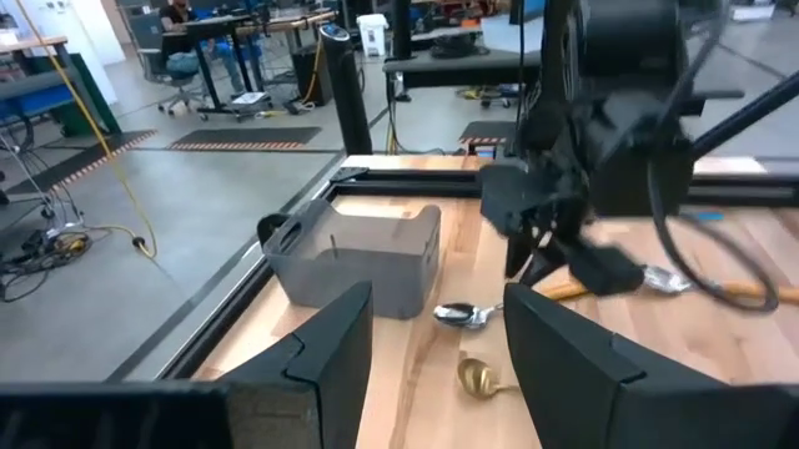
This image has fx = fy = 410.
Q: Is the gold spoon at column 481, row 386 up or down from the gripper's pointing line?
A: down
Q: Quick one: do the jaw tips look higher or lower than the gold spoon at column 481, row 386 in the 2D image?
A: higher
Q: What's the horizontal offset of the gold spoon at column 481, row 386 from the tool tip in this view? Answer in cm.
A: right: 6.2 centimeters
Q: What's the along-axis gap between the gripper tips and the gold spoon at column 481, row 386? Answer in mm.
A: 206 millimeters
